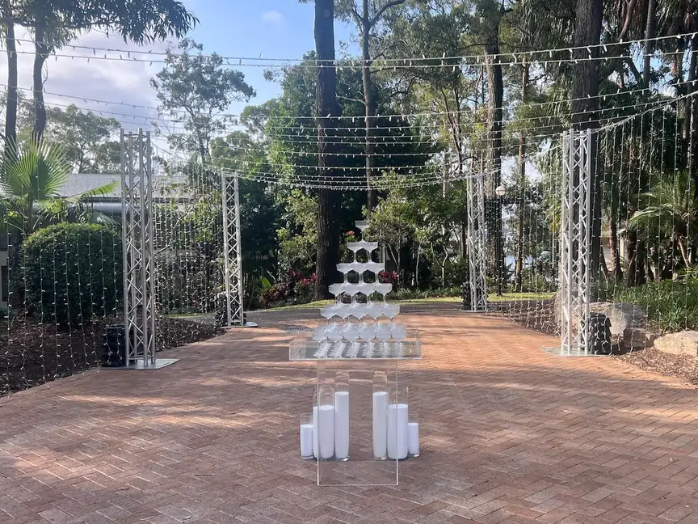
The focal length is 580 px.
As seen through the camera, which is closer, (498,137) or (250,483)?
(250,483)

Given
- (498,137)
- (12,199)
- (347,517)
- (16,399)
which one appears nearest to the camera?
(347,517)

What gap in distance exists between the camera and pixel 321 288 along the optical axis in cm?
1742

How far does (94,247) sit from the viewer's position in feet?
30.6

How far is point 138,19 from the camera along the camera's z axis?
39.6 feet

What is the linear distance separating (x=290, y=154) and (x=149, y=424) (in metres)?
16.0

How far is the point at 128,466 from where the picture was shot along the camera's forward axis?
154 inches

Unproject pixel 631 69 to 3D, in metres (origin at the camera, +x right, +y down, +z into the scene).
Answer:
(7.83, -5.35, 15.59)

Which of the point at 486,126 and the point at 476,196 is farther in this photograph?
the point at 486,126

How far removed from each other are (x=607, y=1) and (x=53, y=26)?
13686 millimetres

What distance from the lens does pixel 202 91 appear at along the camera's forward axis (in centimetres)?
3094

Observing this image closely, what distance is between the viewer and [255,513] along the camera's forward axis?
3.15 m

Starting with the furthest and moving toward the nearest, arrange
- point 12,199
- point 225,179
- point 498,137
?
point 498,137 → point 225,179 → point 12,199

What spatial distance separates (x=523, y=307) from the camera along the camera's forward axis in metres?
14.9

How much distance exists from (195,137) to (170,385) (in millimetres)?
12513

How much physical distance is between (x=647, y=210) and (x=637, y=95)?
10.1 feet

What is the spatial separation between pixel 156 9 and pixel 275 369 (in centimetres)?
863

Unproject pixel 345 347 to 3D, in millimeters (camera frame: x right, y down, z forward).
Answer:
(-20, 575, 3921)

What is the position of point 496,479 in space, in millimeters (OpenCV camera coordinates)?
(906, 1336, 3492)

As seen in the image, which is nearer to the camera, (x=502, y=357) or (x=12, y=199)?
(x=502, y=357)

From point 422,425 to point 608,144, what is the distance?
1273 centimetres

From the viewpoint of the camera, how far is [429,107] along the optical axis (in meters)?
27.1

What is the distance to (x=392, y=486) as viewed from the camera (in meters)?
3.47
